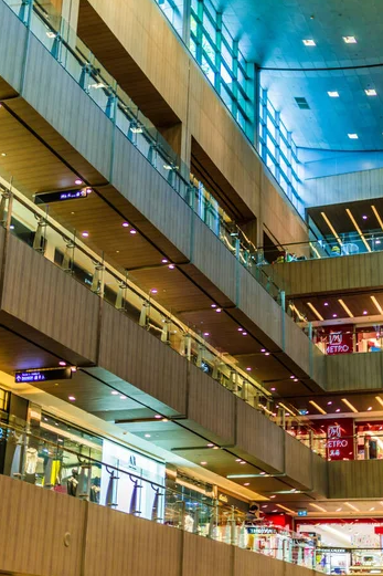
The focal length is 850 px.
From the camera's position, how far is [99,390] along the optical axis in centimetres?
1987

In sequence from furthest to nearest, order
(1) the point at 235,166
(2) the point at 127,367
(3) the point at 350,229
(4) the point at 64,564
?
(3) the point at 350,229 > (1) the point at 235,166 > (2) the point at 127,367 > (4) the point at 64,564

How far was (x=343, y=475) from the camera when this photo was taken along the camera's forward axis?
32868 millimetres

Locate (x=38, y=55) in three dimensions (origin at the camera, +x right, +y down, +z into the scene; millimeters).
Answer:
(-2976, -4495, 16403)

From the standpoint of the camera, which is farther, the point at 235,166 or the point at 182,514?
the point at 235,166

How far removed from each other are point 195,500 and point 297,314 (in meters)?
14.2

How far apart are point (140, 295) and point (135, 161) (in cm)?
323

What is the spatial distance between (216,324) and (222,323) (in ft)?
0.64

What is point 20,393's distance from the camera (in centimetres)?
2042

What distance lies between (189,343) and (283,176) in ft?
70.1

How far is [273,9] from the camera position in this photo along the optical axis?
3284 centimetres

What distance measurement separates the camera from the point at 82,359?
17.7 m

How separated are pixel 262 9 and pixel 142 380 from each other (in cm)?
1902

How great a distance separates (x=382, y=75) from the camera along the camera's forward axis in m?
36.0

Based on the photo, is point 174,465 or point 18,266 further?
point 174,465

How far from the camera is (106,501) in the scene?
16317 millimetres

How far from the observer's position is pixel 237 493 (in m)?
33.8

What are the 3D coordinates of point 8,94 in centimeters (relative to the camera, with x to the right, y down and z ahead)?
(-344, -362, 1589)

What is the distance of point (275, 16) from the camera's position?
33305 mm

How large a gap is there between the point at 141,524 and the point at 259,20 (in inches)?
912

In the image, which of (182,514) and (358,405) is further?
(358,405)

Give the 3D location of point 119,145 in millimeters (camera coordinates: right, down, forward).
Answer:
(-1675, -3323, 19751)

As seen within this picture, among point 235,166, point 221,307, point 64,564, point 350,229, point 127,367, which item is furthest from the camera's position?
point 350,229
